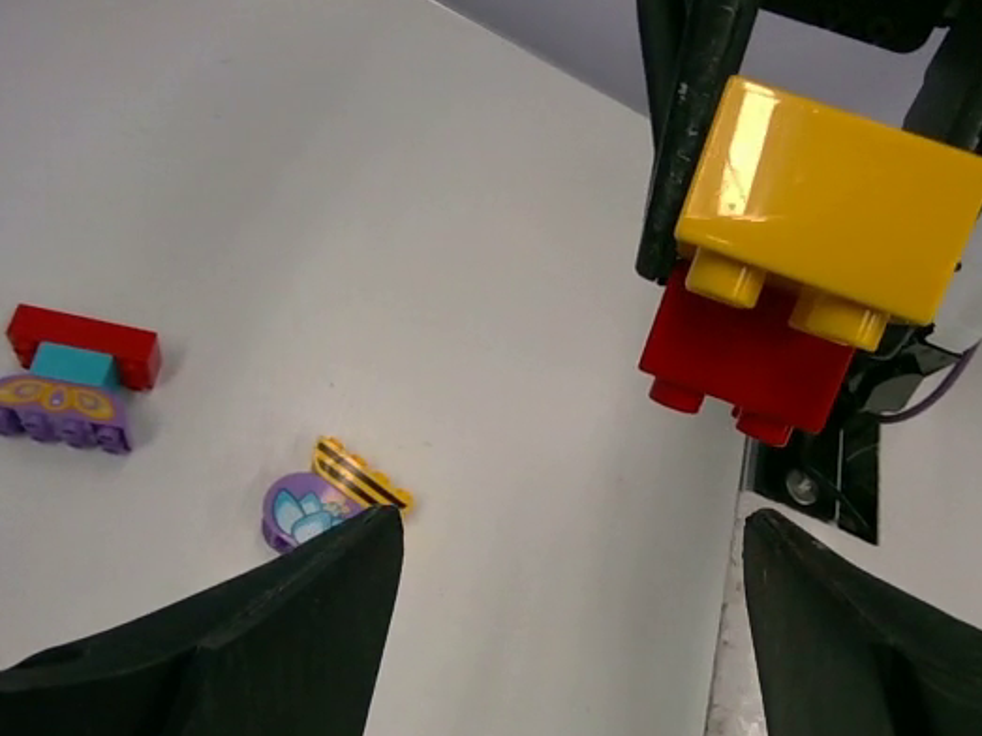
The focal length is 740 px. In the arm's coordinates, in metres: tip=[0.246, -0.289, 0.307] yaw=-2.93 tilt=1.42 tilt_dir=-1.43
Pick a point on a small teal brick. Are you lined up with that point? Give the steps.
Small teal brick: at (57, 361)
Going straight down, the gripper lands at: (566, 522)
Gap right in the picture ≈ -0.181 m
Gap up in the picture ≈ 0.151 m
Picture right, in the arm's axes = (cos(yaw), sin(yaw)) = (cos(-2.93), sin(-2.93)) = (-0.978, -0.210)
Picture up, in the arm's axes = (-sin(yaw), cos(yaw)) = (0.210, -0.978)
Move = gap right × picture right + gap up × picture up = -0.181 × (-0.978, -0.210) + 0.151 × (0.210, -0.978) = (0.209, -0.110) m
Goal = tip + move = (0.246, -0.289) + (0.209, -0.110) = (0.455, -0.399) m
Length of the move = √(0.209² + (-0.110)²) = 0.236 m
Lined up (within 0.02 m)? 0.236 ≥ 0.02, so no
